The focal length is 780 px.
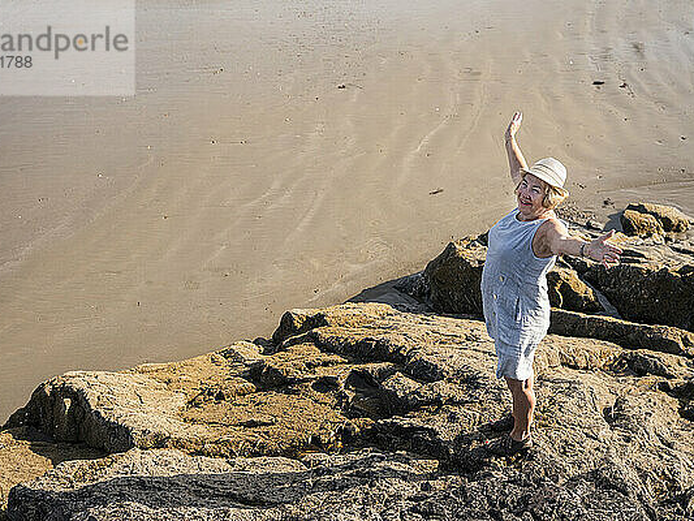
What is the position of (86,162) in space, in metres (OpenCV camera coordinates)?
(-3.08, -1.16, 9.12)

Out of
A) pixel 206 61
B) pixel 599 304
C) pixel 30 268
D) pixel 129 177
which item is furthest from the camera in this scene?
pixel 206 61

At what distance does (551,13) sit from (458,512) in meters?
12.4

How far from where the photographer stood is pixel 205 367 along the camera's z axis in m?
4.95

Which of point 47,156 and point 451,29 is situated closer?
point 47,156

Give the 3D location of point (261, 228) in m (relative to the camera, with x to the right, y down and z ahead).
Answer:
(-0.87, -0.32, 7.83)

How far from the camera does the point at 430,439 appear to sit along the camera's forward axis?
350 centimetres

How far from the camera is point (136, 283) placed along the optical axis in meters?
7.03

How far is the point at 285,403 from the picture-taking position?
4060mm

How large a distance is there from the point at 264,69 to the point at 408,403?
27.8 ft

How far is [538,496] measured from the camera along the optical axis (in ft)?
10.3

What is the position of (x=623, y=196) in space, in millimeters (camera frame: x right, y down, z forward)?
(2921, -682, 8295)

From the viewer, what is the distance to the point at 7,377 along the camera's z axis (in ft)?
19.6

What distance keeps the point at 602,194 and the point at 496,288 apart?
17.9ft

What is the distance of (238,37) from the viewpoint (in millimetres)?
12588

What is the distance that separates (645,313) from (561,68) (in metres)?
7.17

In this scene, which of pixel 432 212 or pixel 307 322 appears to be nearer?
pixel 307 322

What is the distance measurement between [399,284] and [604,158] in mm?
3696

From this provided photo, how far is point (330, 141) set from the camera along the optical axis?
9466 mm

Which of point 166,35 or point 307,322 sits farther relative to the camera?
point 166,35

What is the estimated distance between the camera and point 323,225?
7.88m

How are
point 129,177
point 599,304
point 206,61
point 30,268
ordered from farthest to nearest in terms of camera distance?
point 206,61
point 129,177
point 30,268
point 599,304

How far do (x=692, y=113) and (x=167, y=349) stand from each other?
25.1 feet
